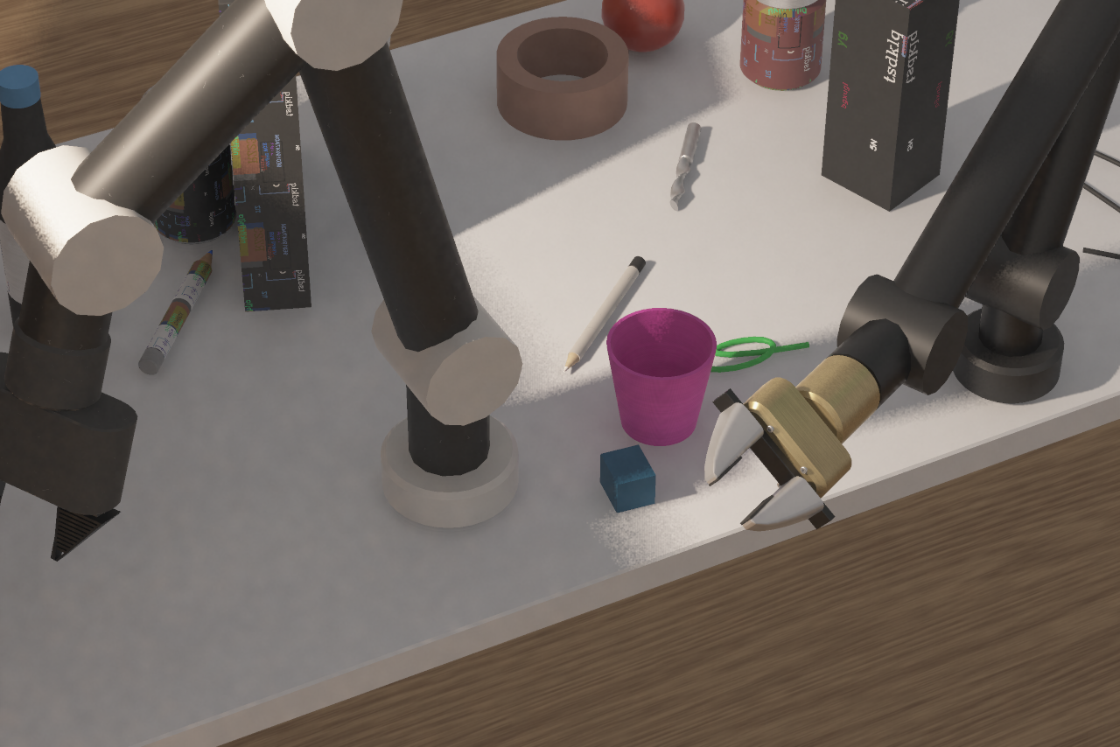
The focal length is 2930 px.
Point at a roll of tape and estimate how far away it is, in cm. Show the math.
Pixel: (562, 100)
Edges: (497, 78), (627, 78)
Size in pixels = 627 - 497 = 130 px
Actual size: about 10.8 cm
Distance = focal length * actual size / size in pixels = 2930 * 10.8 / 130 = 243.4 cm
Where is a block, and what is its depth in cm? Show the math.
Pixel: (627, 478)
Edges: (620, 448), (635, 507)
Size in pixels = sqrt((635 - 620)^2 + (507 - 448)^2) = 61 px
Actual size: about 4.3 cm
Distance = focal length * actual size / size in pixels = 2930 * 4.3 / 61 = 206.5 cm
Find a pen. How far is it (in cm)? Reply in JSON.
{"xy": [605, 311], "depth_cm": 224.7}
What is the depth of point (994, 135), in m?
2.013
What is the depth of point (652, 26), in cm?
248.1
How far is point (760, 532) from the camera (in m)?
2.097
